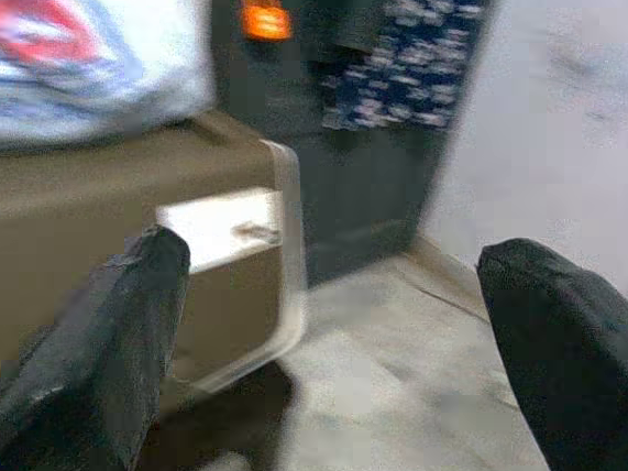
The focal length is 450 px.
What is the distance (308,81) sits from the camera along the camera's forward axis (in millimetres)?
918

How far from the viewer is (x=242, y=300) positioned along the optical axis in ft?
1.207

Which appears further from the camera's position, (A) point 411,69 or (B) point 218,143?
(A) point 411,69

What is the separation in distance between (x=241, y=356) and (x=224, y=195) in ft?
0.474

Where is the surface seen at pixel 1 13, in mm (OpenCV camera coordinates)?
(-201, -143, 280)

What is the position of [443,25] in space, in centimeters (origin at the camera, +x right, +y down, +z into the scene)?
(28.5, -46.1, 98.6)

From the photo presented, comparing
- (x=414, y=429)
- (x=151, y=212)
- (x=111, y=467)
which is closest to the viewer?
(x=111, y=467)

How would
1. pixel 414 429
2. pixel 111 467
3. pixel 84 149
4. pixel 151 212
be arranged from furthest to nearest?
1. pixel 414 429
2. pixel 84 149
3. pixel 151 212
4. pixel 111 467

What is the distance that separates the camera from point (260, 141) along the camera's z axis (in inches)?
15.10

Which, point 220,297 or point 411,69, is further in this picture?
point 411,69

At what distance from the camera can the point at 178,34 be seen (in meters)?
0.391

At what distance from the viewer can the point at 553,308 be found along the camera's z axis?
7.5 cm

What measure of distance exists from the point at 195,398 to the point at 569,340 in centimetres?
34.4

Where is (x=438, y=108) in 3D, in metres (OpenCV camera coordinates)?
(0.294, -0.302, 1.067)

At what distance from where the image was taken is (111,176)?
295 mm

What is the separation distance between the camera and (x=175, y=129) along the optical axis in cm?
41.1

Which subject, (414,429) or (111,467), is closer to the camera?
(111,467)

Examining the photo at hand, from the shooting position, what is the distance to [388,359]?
3.649ft

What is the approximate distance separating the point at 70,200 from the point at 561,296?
10.67 inches

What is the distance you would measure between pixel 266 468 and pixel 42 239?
41.3cm

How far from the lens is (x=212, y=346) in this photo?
14.10 inches

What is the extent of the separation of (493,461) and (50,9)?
103.4cm

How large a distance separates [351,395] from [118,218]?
32.95 inches
